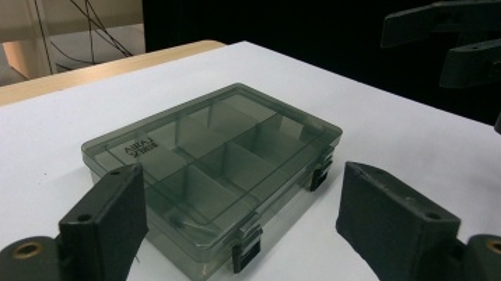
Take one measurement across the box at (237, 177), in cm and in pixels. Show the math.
Real span: about 15.2 cm
Edges: (169, 109), (288, 228)
Span in pixels = sqrt((288 - 169)^2 + (228 - 109)^2) = 168 px
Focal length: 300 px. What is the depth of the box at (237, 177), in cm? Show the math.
Distance from the camera = focal length * real span / span in pixels = 300 * 15.2 / 168 = 27.1 cm
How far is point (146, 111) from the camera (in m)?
0.371
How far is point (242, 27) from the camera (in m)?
1.109
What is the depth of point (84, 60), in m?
1.921
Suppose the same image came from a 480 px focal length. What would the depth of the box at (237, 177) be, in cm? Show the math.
Distance from the camera = focal length * real span / span in pixels = 480 * 15.2 / 168 = 43.4 cm
